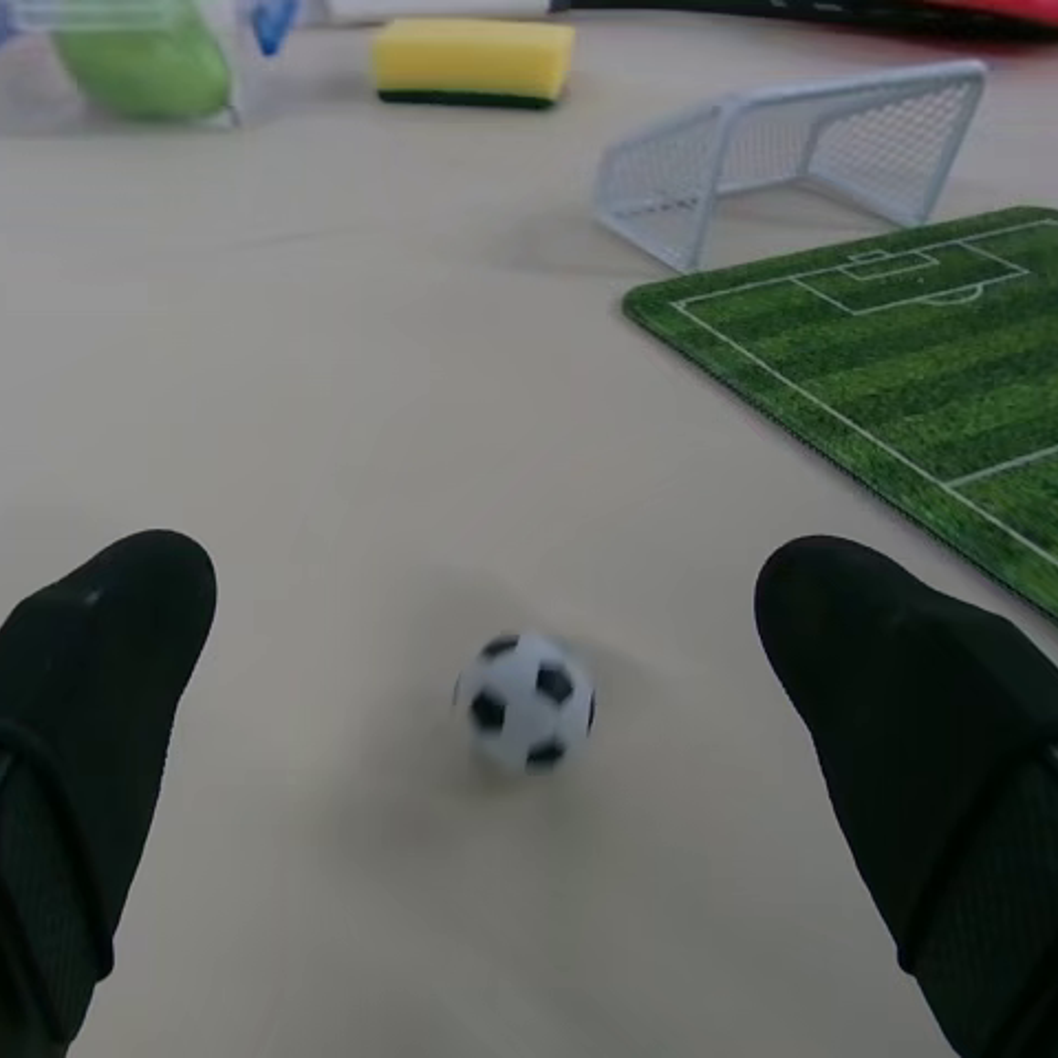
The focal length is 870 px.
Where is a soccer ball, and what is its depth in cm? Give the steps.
Pixel: (527, 702)
Edges: (474, 743), (579, 656)
Size in the image = √((579 - 474)² + (743 - 656)²) = 136 px
Real size ≈ 2.3 cm
Depth = focal length · real size / size in the image = 870 · 2.3 / 136 = 14.7 cm
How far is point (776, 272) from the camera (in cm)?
30.2
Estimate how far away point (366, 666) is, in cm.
16.4
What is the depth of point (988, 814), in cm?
6.6
